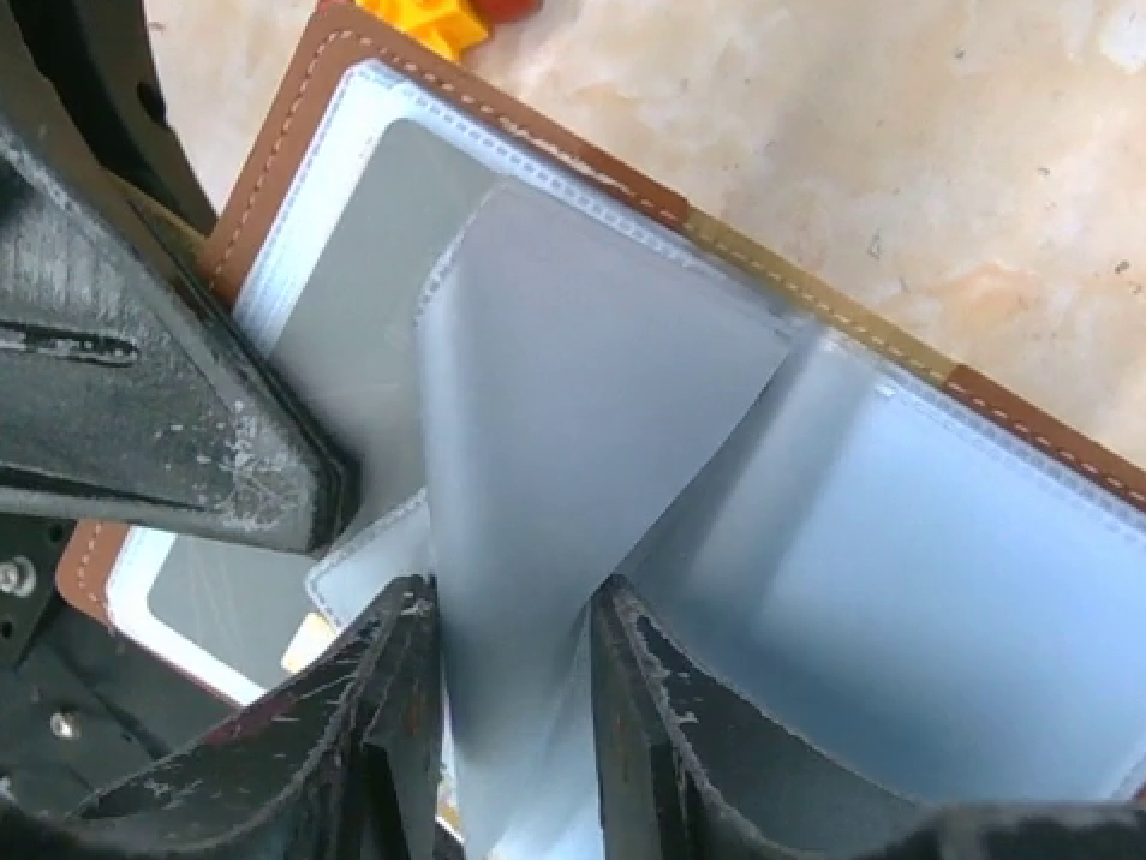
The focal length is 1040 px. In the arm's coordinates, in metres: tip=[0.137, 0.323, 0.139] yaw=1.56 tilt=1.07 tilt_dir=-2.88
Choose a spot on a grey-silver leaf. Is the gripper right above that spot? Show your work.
Grey-silver leaf: at (551, 423)
Going straight down, the gripper lands at: (510, 594)
Offset right in the picture ≈ 0.012 m
Offset up in the picture ≈ 0.023 m
Picture right, in the arm's axes = (cos(yaw), sin(yaw)) = (cos(1.56), sin(1.56)) = (0.011, 1.000)
Picture up, in the arm's axes = (-sin(yaw), cos(yaw)) = (-1.000, 0.011)
Move = offset right * picture right + offset up * picture up = 0.012 * (0.011, 1.000) + 0.023 * (-1.000, 0.011) = (-0.023, 0.012) m
Target = tip + move = (0.137, 0.323) + (-0.023, 0.012) = (0.114, 0.335) m
Distance to move = sqrt((-0.023)^2 + 0.012^2) = 0.026 m
Lined up (within 0.02 m)? 0.026 >= 0.02, so no
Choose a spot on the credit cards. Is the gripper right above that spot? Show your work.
Credit cards: at (366, 313)
Going straight down, the gripper lands at: (510, 594)
Offset right in the picture ≈ -0.012 m
Offset up in the picture ≈ 0.039 m
Picture right, in the arm's axes = (cos(yaw), sin(yaw)) = (cos(1.56), sin(1.56)) = (0.011, 1.000)
Picture up, in the arm's axes = (-sin(yaw), cos(yaw)) = (-1.000, 0.011)
Move = offset right * picture right + offset up * picture up = -0.012 * (0.011, 1.000) + 0.039 * (-1.000, 0.011) = (-0.039, -0.012) m
Target = tip + move = (0.137, 0.323) + (-0.039, -0.012) = (0.098, 0.311) m
Distance to move = sqrt((-0.039)^2 + (-0.012)^2) = 0.041 m
Lined up (within 0.02 m)? 0.041 >= 0.02, so no
